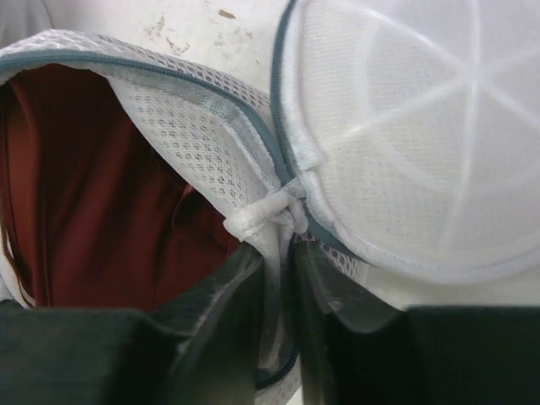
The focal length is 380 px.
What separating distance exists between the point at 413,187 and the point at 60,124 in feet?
0.496

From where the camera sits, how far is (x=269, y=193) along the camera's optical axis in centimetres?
13.6

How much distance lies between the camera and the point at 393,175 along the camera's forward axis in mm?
164

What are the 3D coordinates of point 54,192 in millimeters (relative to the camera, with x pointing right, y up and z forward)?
(-91, 4, 161)

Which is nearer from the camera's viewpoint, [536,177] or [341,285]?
[341,285]

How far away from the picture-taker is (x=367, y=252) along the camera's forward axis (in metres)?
0.152

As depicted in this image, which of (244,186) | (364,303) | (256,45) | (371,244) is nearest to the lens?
(364,303)

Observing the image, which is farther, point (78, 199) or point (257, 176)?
point (78, 199)

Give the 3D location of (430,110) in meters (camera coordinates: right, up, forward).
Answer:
(0.074, 0.042, 0.169)

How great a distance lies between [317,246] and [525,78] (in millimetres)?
128

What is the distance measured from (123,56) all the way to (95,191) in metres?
0.074

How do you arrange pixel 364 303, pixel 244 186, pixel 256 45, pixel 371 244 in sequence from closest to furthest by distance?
pixel 364 303, pixel 244 186, pixel 371 244, pixel 256 45

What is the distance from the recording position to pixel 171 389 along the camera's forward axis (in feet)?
0.130

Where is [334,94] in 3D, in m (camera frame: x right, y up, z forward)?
(0.029, 0.049, 0.167)

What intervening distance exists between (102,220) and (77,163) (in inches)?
1.06

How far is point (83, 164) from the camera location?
0.544 feet

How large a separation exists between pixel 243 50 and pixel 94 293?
158mm

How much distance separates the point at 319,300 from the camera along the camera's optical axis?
3.28 inches

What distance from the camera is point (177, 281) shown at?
182mm

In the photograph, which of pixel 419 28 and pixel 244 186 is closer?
pixel 244 186

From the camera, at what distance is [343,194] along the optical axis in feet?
0.511

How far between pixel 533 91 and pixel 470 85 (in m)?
0.027

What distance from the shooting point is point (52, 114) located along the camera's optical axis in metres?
0.151
